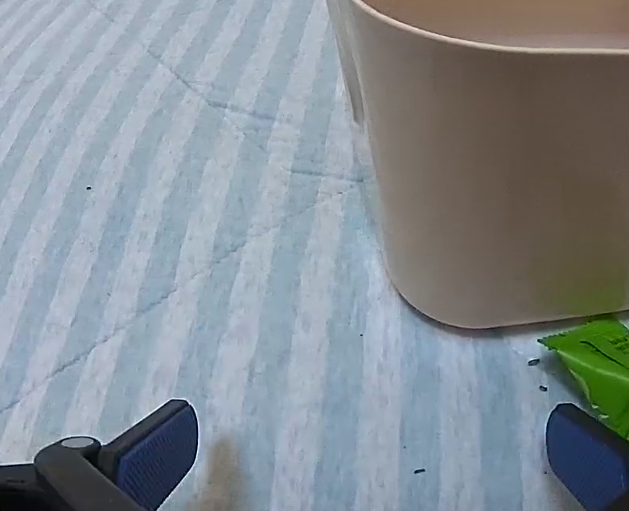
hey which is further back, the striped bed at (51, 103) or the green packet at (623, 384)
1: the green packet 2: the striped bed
2

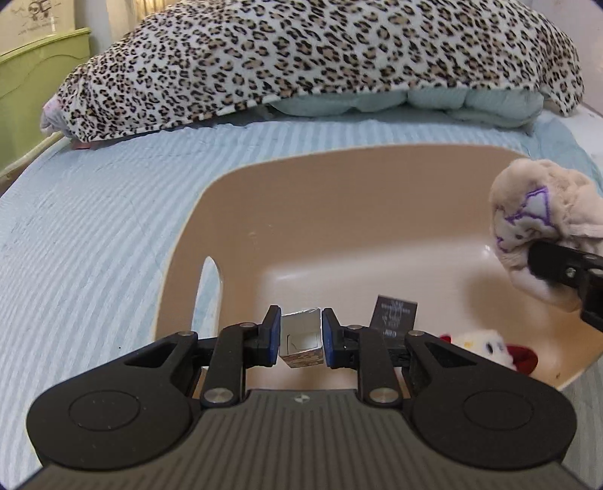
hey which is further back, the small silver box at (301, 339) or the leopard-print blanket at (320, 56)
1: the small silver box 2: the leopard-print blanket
2

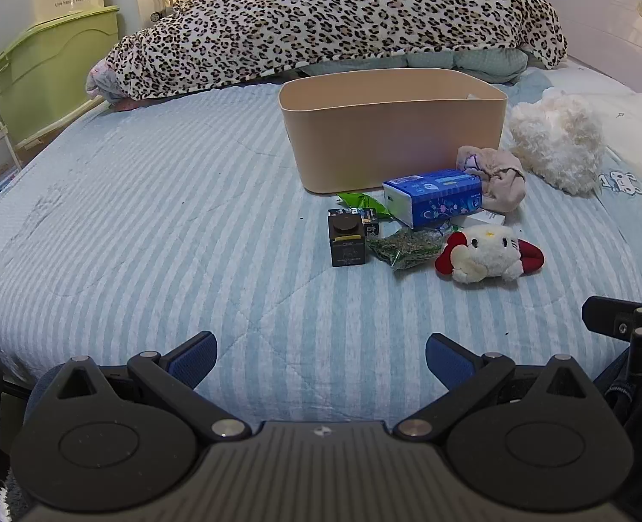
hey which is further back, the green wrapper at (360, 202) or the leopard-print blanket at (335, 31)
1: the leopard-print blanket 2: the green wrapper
1

